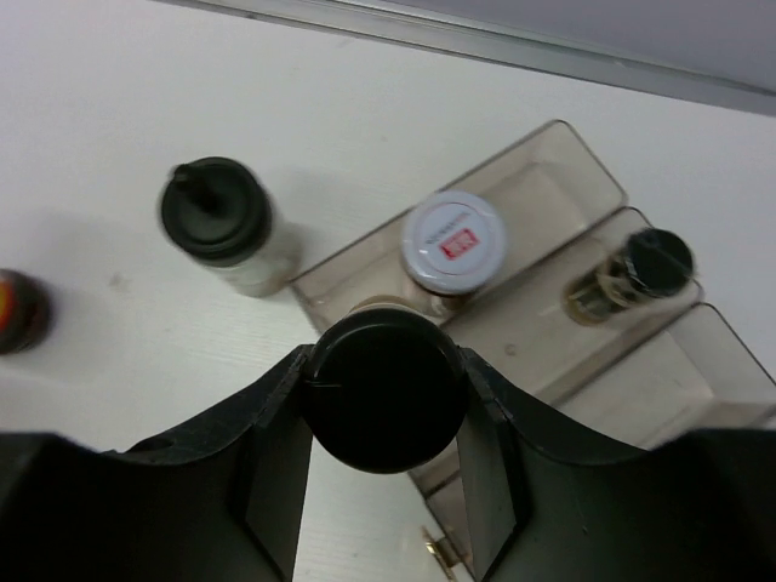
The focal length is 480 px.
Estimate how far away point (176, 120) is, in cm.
40.4
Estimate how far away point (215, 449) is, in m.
0.071
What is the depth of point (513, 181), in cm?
38.9
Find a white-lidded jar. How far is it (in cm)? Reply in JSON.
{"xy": [454, 237], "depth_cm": 27.7}
